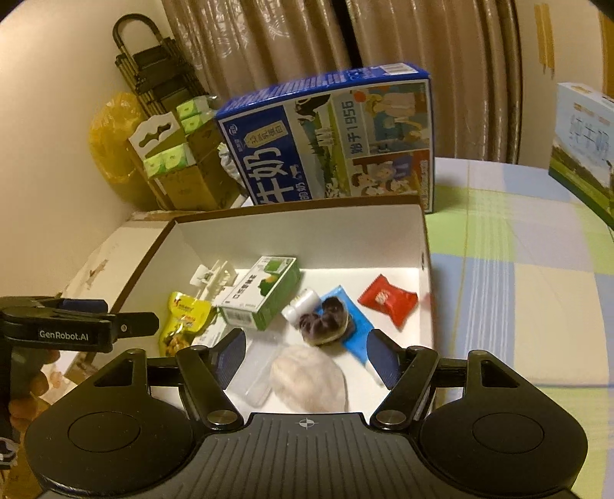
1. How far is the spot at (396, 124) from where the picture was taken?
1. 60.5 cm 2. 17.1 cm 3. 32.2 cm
3.
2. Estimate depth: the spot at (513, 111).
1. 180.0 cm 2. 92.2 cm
2.
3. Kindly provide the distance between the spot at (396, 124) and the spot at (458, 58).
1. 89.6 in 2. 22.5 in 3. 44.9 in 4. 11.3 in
3.
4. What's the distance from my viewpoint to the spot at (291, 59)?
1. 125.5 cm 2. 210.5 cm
1.
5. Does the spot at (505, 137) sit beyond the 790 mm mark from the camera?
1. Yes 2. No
1.
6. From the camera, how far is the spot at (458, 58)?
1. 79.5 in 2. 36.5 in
2.
